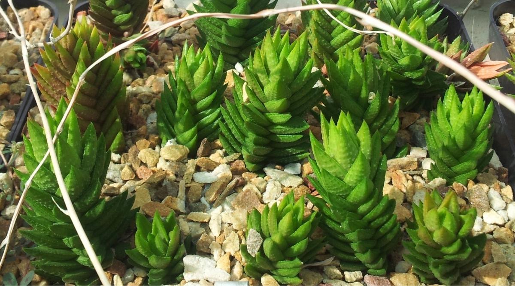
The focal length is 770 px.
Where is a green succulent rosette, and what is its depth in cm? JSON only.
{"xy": [353, 195], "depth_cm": 31.3}
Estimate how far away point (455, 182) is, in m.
0.374
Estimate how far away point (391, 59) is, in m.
0.391
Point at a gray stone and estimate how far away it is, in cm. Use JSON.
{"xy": [283, 177], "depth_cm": 37.8}
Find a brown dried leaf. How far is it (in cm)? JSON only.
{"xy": [477, 55], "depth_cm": 40.6}
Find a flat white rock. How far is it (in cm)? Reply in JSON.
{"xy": [203, 269], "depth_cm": 33.9}
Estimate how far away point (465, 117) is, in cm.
35.1
